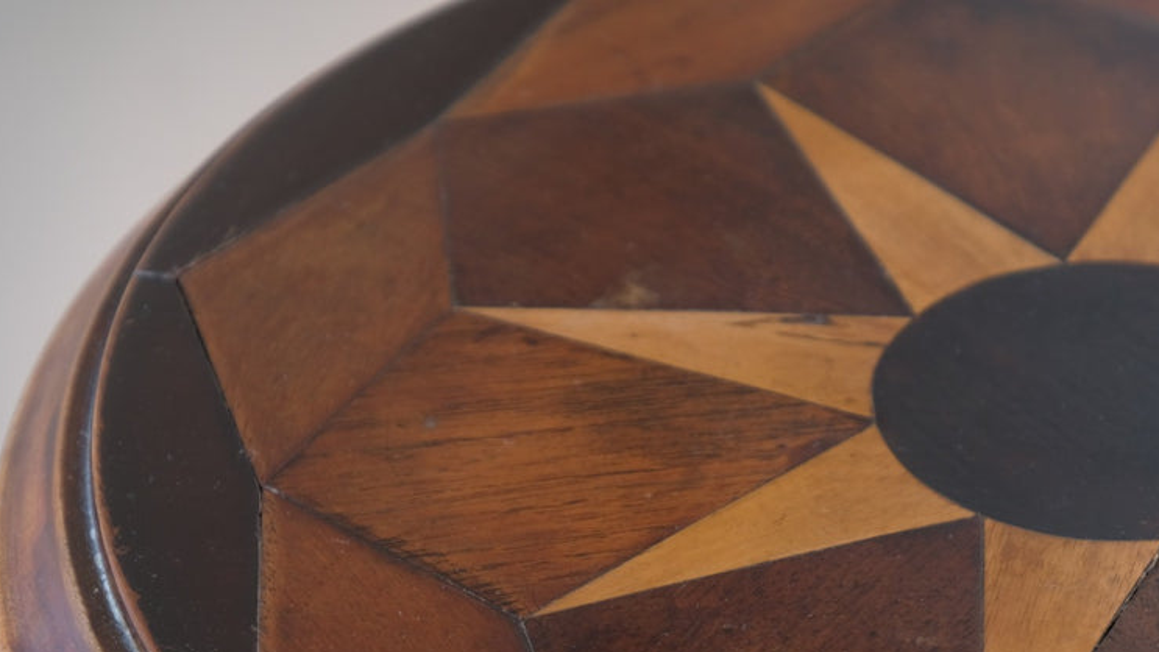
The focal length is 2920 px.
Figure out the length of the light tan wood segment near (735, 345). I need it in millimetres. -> 70 millimetres
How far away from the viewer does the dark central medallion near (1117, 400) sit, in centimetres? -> 48.5 centimetres
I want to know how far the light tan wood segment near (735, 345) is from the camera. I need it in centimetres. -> 50.7 centimetres
